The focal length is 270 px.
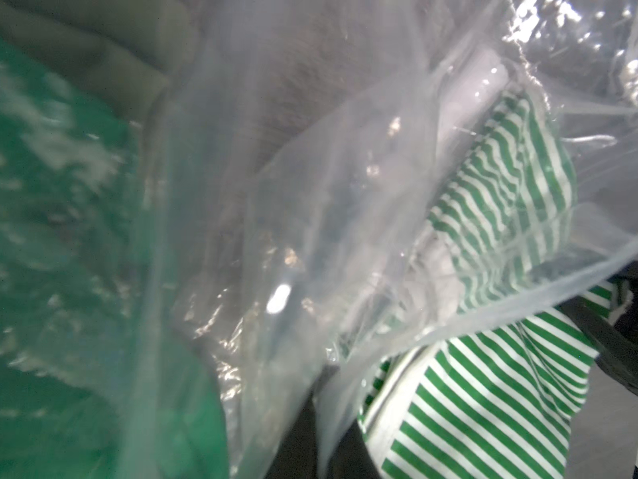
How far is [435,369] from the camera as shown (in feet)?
0.551

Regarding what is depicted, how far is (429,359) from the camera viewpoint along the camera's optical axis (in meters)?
0.165

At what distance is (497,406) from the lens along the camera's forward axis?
17.9cm

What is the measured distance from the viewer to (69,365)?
93mm

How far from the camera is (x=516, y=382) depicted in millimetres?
186

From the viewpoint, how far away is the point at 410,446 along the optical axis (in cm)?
16.5

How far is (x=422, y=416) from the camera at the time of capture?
16.6 cm

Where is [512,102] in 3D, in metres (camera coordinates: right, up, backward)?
(0.113, 0.075, -0.160)

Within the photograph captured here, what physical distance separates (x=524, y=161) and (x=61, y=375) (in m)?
0.242

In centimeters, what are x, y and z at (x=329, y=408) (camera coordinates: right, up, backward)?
(0.3, -4.3, -7.3)

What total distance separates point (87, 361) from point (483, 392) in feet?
0.700

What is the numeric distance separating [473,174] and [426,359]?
0.340 feet

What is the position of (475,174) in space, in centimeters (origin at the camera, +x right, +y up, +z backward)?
(8.5, 3.3, -14.9)

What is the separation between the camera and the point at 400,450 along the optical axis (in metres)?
0.165

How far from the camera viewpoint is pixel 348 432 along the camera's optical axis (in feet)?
0.212
